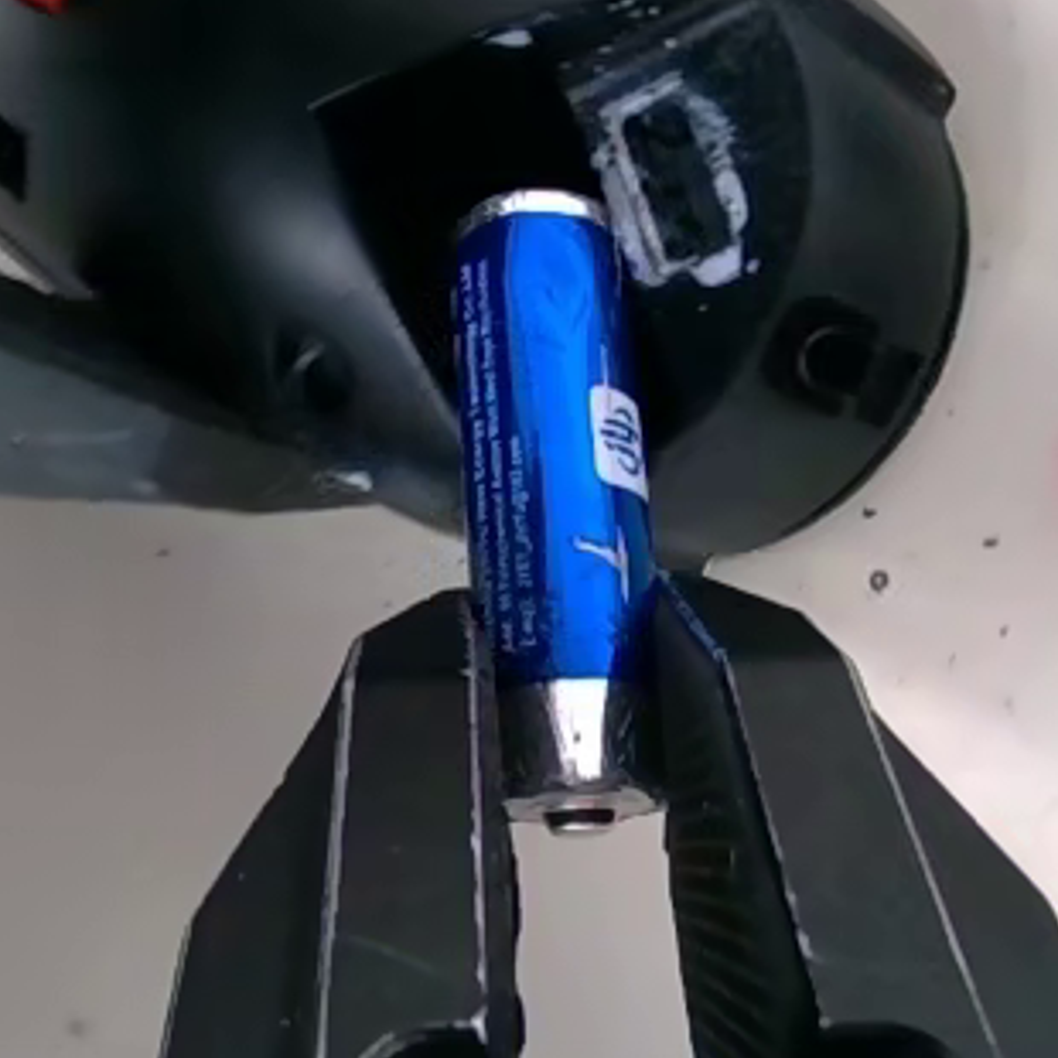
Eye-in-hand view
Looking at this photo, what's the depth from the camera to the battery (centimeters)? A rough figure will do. 10
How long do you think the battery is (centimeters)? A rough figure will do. 5
